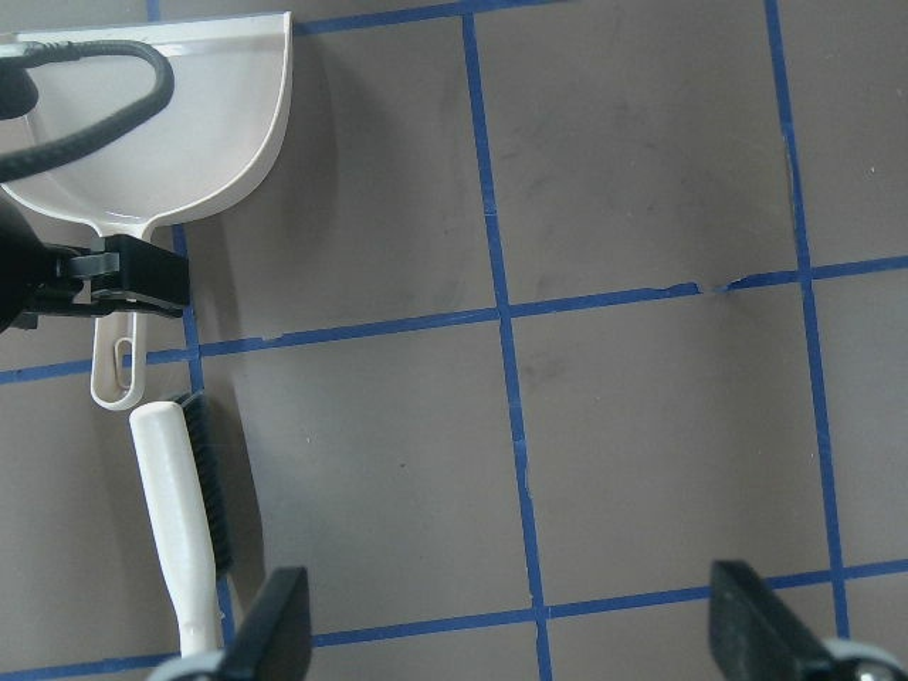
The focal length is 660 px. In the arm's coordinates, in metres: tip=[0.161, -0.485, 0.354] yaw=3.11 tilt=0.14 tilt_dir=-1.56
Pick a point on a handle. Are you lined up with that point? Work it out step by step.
Handle: at (168, 471)
Going straight down, the gripper lands at: (478, 433)
Error right in the picture ~ -0.219 m
Error up in the picture ~ -0.017 m
Picture right, in the arm's axes = (cos(yaw), sin(yaw)) = (cos(3.11), sin(3.11)) = (-1.000, 0.032)
Picture up, in the arm's axes = (-sin(yaw), cos(yaw)) = (-0.032, -1.000)
Move = error right * picture right + error up * picture up = -0.219 * (-1.000, 0.032) + (-0.017) * (-0.032, -1.000) = (0.220, 0.010) m
Goal = tip + move = (0.161, -0.485) + (0.220, 0.010) = (0.381, -0.475) m
Distance to move = sqrt(0.220**2 + 0.010**2) = 0.220 m
Lined up (within 0.02 m)? 0.220 >= 0.02, so no
